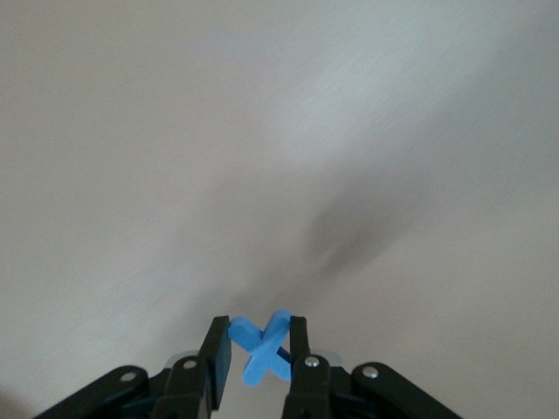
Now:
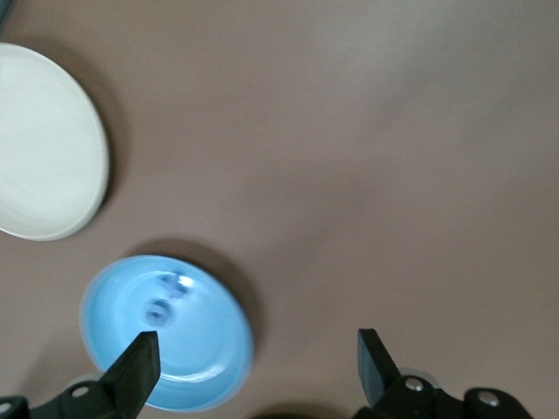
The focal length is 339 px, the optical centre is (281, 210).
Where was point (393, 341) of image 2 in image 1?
out of view
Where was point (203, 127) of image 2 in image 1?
out of view
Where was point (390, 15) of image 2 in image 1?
[193, 139]
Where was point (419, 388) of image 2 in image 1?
on the gripper
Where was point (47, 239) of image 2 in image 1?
out of view
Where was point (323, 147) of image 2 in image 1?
[110, 291]
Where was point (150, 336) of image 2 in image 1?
on the gripper
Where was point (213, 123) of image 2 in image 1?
out of view
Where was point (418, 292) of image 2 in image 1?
out of view
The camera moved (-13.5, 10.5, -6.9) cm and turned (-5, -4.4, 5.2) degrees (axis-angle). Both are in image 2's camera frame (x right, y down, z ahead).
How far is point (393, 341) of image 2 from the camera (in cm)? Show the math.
In image 1: out of view, so can't triangulate
Depth by eye ≈ 35.5 cm
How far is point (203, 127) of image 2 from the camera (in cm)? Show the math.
In image 1: out of view, so can't triangulate
Depth by eye ≈ 32.8 cm
